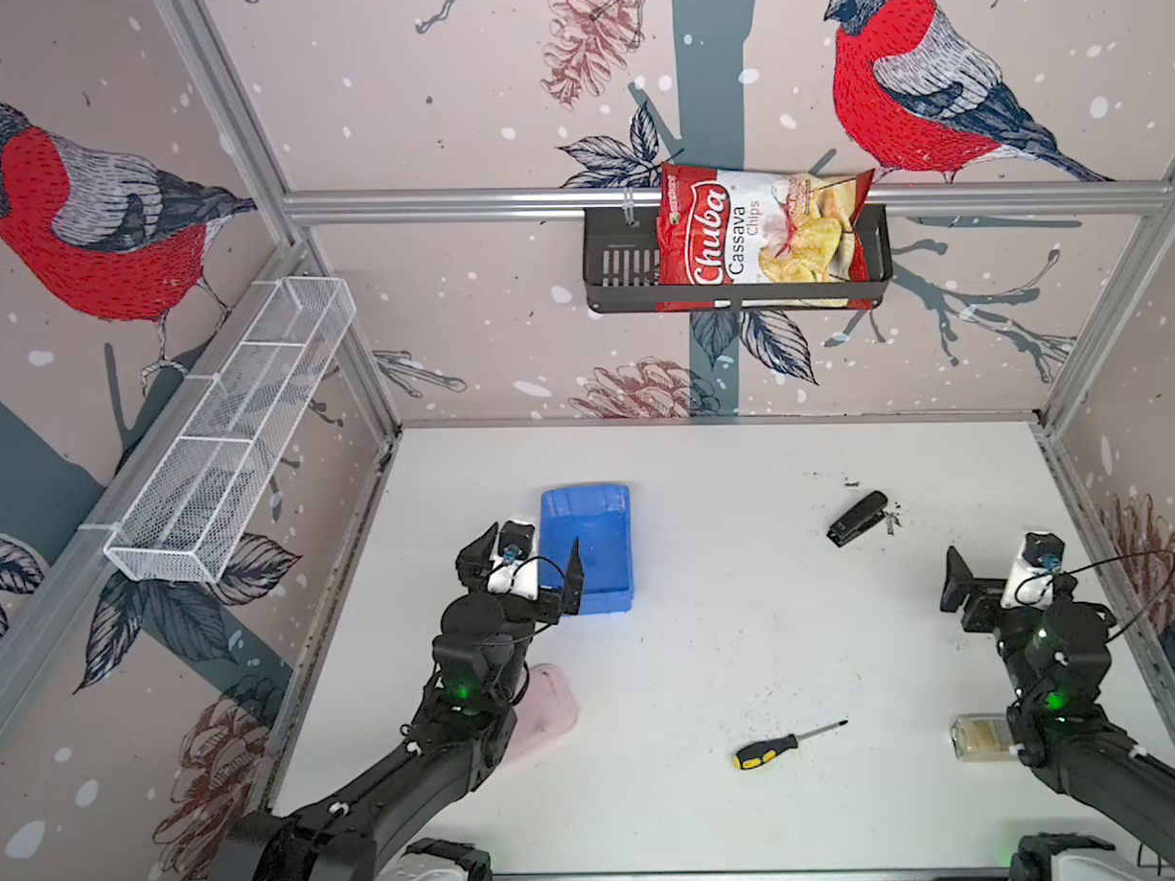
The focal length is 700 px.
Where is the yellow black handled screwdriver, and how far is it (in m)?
(762, 753), 0.845 m
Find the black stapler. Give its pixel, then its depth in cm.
(867, 513), 106.0 cm
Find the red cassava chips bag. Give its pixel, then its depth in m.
(731, 238), 0.893 m
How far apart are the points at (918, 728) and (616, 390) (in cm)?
72.1
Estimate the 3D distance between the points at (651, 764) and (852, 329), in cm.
73.7
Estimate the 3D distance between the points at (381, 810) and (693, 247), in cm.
70.2
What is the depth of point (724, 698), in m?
0.917
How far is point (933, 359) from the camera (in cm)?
119.0
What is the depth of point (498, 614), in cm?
64.8
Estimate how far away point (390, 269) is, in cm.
105.1
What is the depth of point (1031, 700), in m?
0.669
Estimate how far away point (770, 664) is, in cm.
95.3
